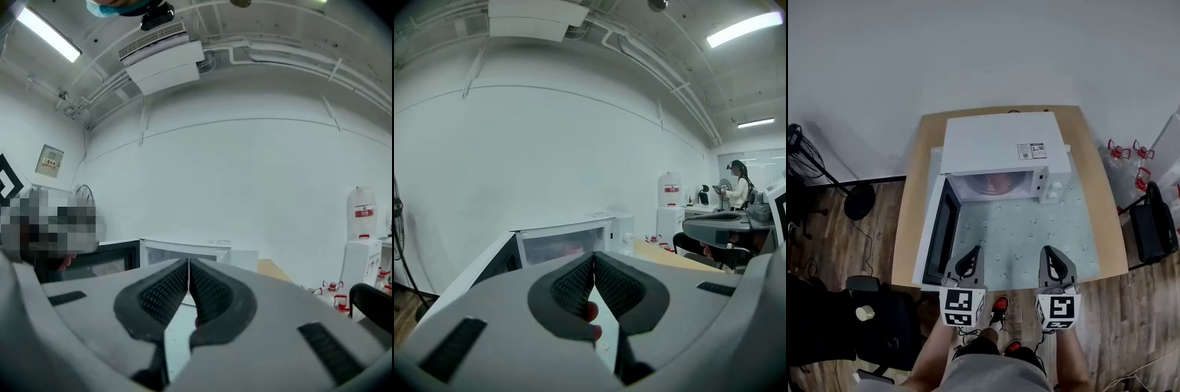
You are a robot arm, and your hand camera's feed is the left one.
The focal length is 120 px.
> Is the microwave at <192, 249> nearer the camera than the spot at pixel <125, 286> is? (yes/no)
no
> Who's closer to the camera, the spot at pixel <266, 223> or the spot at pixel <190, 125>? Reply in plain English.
The spot at pixel <266, 223> is closer.
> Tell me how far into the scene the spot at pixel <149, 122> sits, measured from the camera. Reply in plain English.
Its depth is about 141.0cm.
